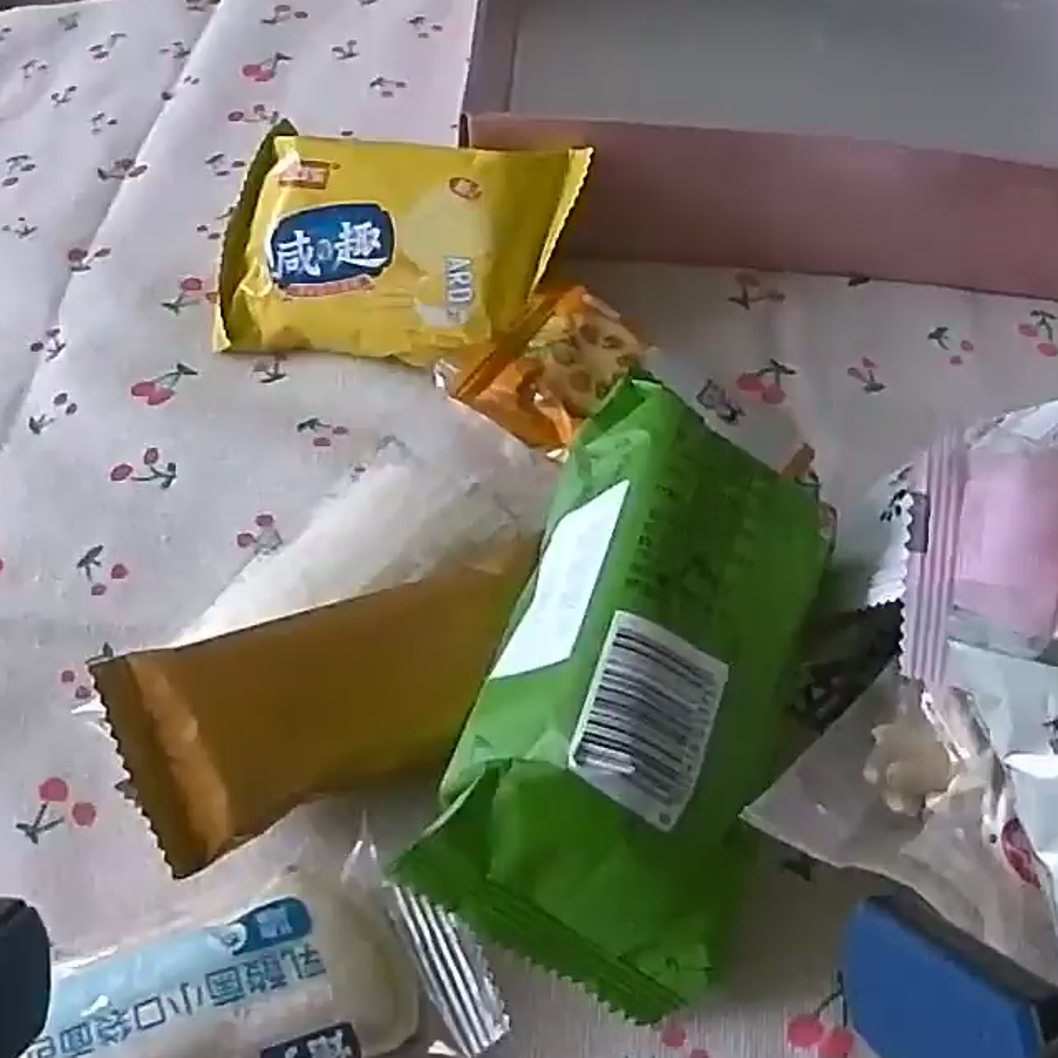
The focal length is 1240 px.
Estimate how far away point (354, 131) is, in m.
0.368
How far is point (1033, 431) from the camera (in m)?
0.225
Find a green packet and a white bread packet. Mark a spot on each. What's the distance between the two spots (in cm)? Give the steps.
Green packet: pixel (640, 690), depth ≈ 19.3 cm
White bread packet: pixel (209, 1030), depth ≈ 19.6 cm
Difference in the image plane ≈ 9.1 cm
Depth difference = 19.6 - 19.3 = 0.3 cm
Total distance = √(difference in the image plane² + depth difference²) = √(9.1² + 0.3²) = 9.1 cm
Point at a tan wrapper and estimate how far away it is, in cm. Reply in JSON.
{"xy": [292, 723], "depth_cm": 22.0}
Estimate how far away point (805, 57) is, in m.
0.378
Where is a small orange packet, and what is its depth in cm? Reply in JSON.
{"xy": [566, 359], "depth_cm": 26.6}
